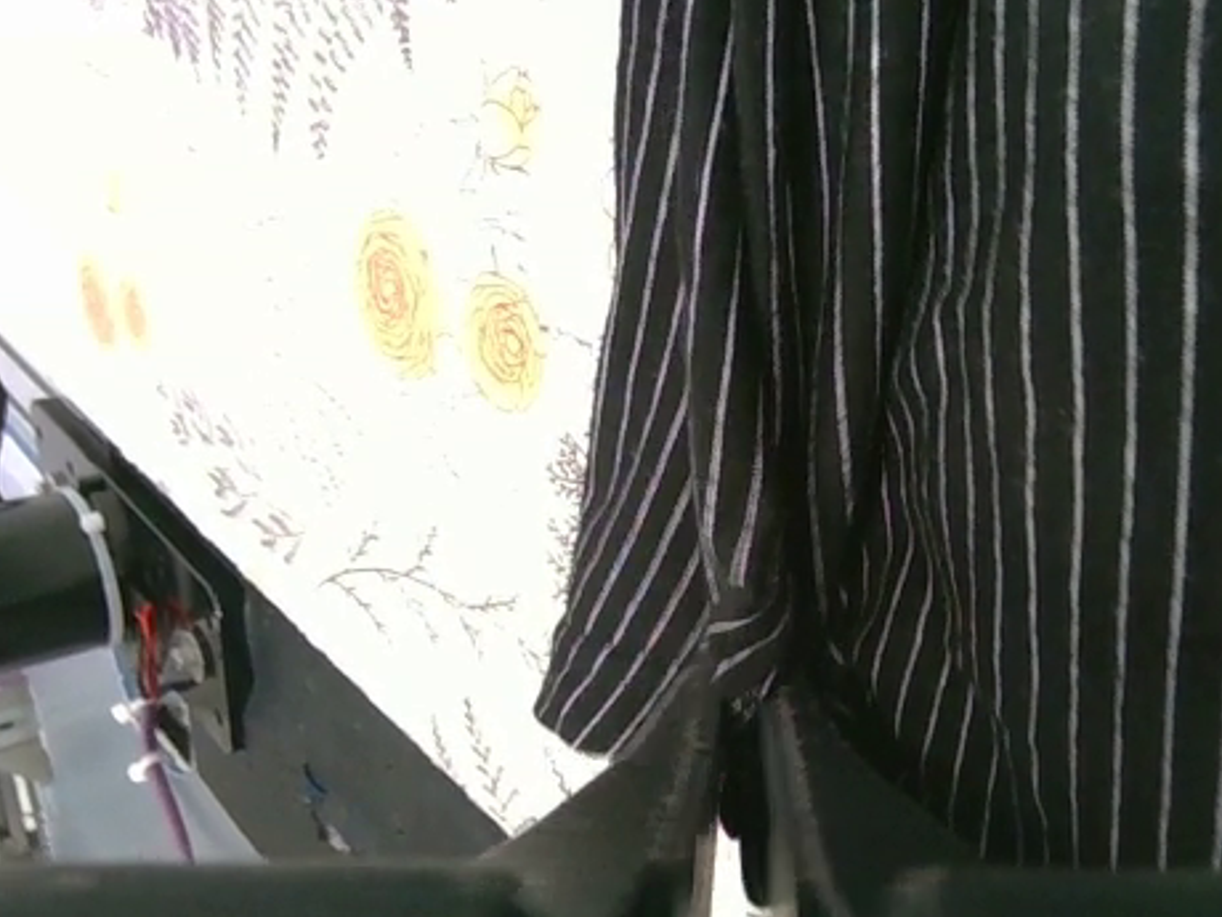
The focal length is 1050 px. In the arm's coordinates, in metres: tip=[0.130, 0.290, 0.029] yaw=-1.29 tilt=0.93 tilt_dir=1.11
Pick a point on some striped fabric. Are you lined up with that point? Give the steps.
Striped fabric: at (1002, 213)
Where the gripper would land if lowered straight down: (817, 662)
Error right in the image ≈ 0.033 m
Error up in the image ≈ 0.064 m
Image right, in the arm's axes = (cos(yaw), sin(yaw)) = (cos(-1.29), sin(-1.29)) = (0.277, -0.961)
Image up, in the arm's axes = (-sin(yaw), cos(yaw)) = (0.961, 0.277)
Move = error right × image right + error up × image up = 0.033 × (0.277, -0.961) + 0.064 × (0.961, 0.277) = (0.071, -0.014) m
New position = tip + move = (0.130, 0.290) + (0.071, -0.014) = (0.201, 0.276) m
Distance to move = √(0.071² + (-0.014)²) = 0.072 m
Lined up (within 0.02 m)? 0.072 ≥ 0.02, so no
